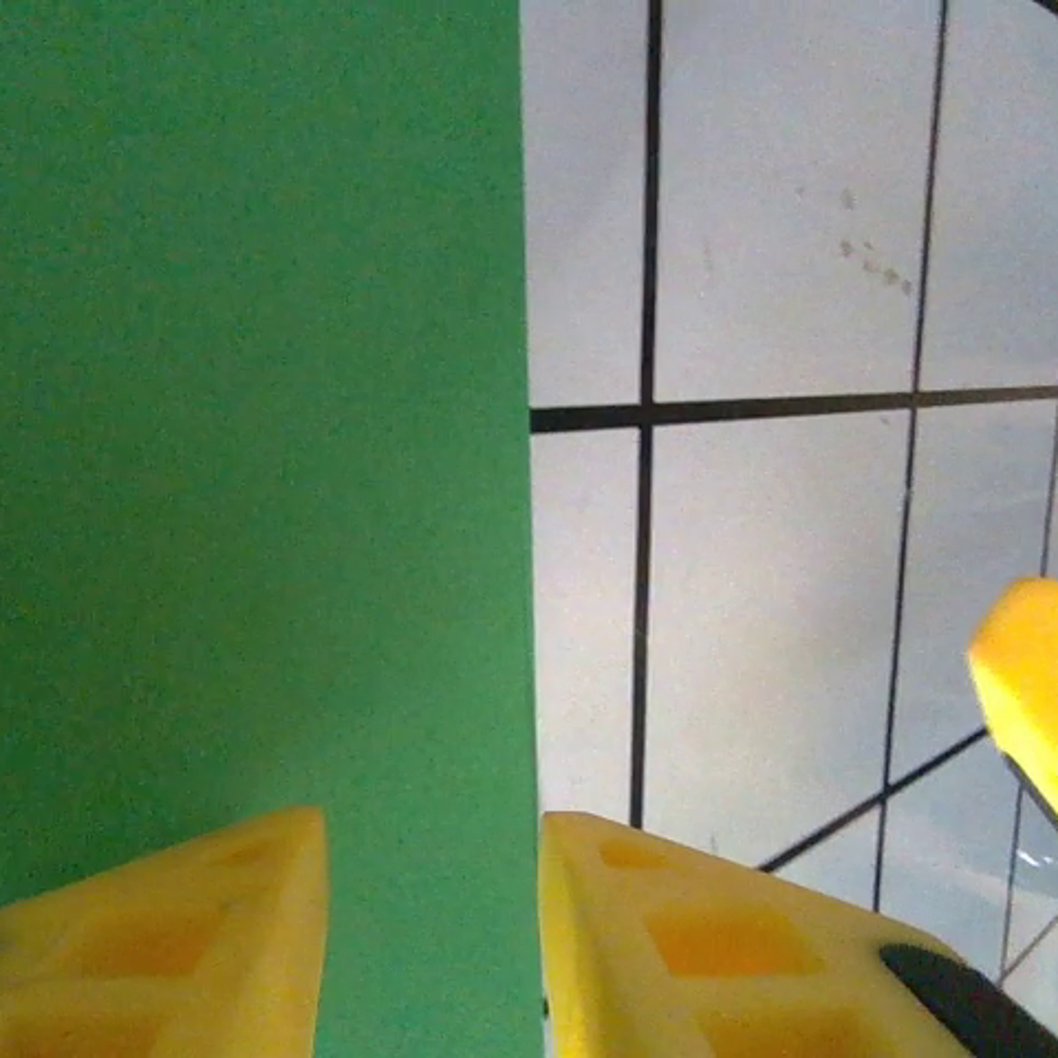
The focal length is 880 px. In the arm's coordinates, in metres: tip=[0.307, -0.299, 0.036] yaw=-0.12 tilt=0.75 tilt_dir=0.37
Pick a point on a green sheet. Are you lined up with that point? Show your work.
Green sheet: at (124, 501)
Going straight down, the gripper lands at: (304, 777)
Gap right in the picture ≈ -0.023 m
Gap up in the picture ≈ 0.038 m
Picture right, in the arm's axes = (cos(yaw), sin(yaw)) = (cos(-0.12), sin(-0.12)) = (0.993, -0.120)
Picture up, in the arm's axes = (-sin(yaw), cos(yaw)) = (0.120, 0.993)
Move = gap right · picture right + gap up · picture up = -0.023 · (0.993, -0.120) + 0.038 · (0.120, 0.993) = (-0.018, 0.040) m
New position = tip + move = (0.307, -0.299) + (-0.018, 0.040) = (0.289, -0.259) m
Distance to move = √((-0.018)² + 0.040²) = 0.044 m
Lined up (within 0.02 m)? 0.044 ≥ 0.02, so no
